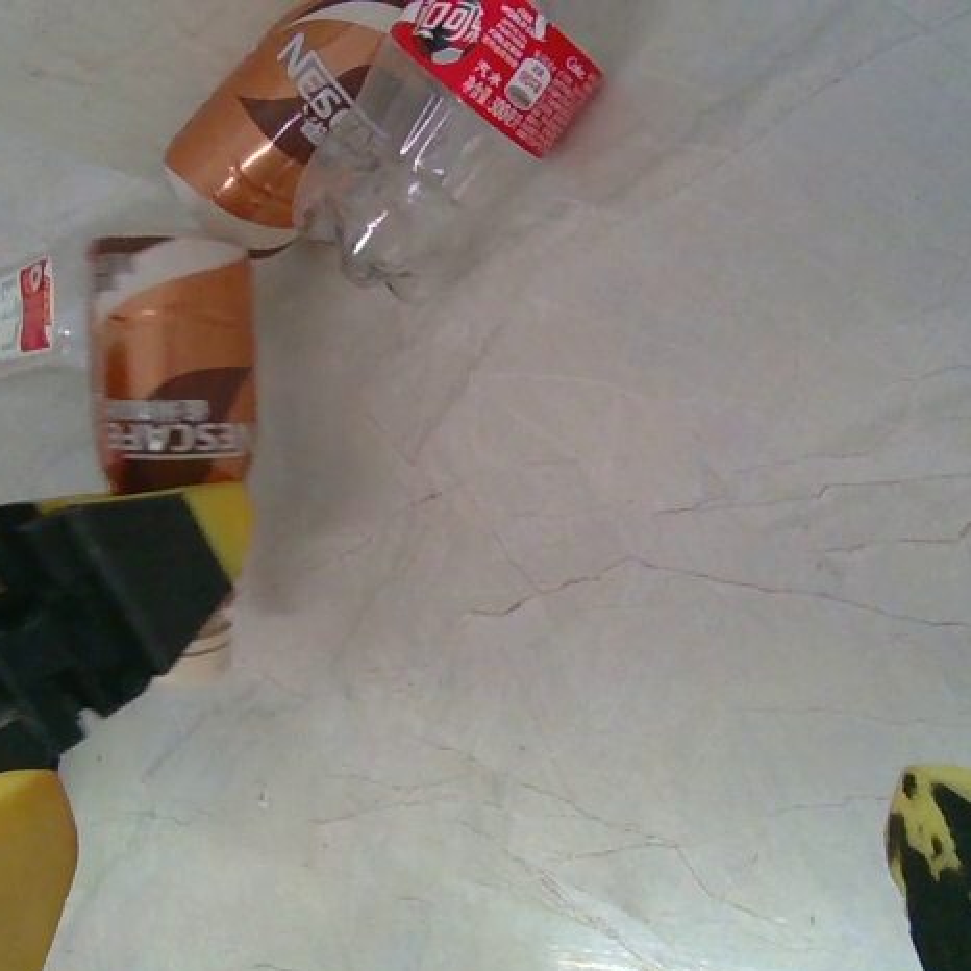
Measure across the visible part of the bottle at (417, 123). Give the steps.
Actual span: about 6.4 cm
Edges: (364, 84), (511, 191)
Span in the image = sqrt((511 - 364)^2 + (191 - 84)^2) = 182 px
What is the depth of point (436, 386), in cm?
30.7
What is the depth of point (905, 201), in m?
0.212
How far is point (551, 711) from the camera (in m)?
0.270
